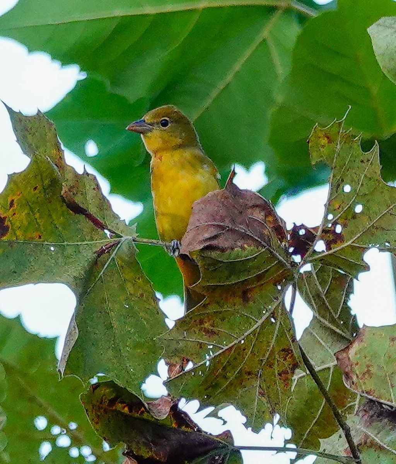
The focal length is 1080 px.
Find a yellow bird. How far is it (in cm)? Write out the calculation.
Location: (176, 180)
Edge pixels: (167, 104), (192, 306)
Apparent size = √((192 - 167)² + (306 - 104)²) = 204 px
Actual size ≈ 15.0 cm
Depth = focal length × actual size / apparent size = 1080 × 15.0 / 204 = 79.4 cm
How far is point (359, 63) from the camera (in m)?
0.623
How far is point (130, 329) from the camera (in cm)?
52.1
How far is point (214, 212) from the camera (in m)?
0.492
